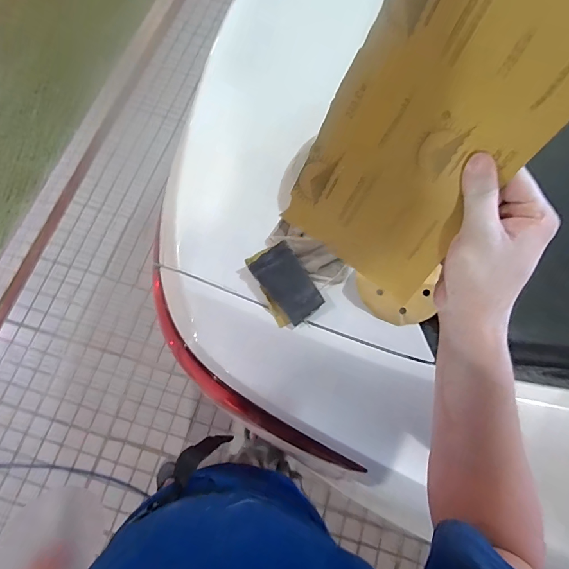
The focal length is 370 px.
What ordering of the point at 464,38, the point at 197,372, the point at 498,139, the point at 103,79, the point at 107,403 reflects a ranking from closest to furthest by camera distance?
the point at 464,38
the point at 498,139
the point at 197,372
the point at 107,403
the point at 103,79

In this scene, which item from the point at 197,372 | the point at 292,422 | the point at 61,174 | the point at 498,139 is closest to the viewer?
the point at 498,139

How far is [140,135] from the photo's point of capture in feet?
5.819

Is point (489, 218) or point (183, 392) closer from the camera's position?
point (489, 218)

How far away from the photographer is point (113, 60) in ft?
6.244

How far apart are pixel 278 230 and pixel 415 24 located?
0.343 meters

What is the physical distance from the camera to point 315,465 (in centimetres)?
66.3

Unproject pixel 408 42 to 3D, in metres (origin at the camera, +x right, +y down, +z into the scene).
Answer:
(0.085, -0.166, 0.254)

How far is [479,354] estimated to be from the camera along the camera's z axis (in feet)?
0.936

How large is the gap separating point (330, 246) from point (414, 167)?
0.317ft

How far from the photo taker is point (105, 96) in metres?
1.858

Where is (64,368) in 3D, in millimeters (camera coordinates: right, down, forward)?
(-850, 326, 1429)

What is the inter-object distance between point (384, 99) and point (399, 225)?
0.321 feet

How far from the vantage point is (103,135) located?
1782 millimetres

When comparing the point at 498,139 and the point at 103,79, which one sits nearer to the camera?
the point at 498,139

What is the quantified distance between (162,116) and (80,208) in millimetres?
601

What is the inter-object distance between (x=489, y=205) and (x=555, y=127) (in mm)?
59

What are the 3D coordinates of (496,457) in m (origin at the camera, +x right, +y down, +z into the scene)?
(0.176, 0.144, 0.307)

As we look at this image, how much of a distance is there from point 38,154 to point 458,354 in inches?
80.60

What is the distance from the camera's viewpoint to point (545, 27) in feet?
0.699

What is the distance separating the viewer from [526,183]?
26.4 cm

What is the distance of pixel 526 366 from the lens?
1.479ft

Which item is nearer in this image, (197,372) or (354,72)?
(354,72)
